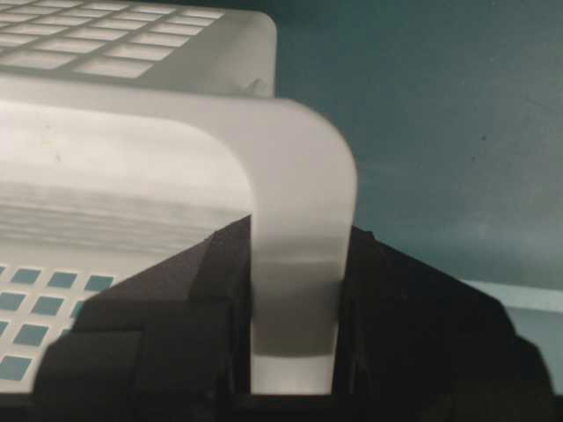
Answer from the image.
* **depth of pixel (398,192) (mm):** 247
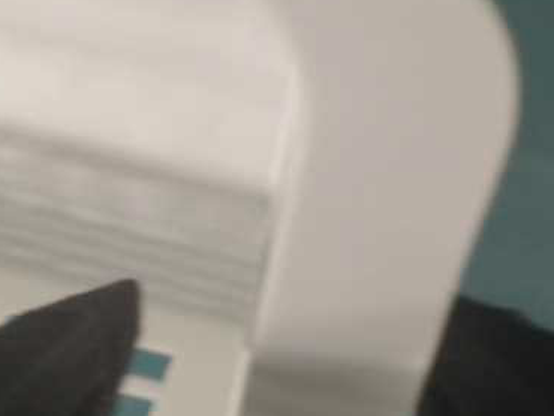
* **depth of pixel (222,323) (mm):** 232
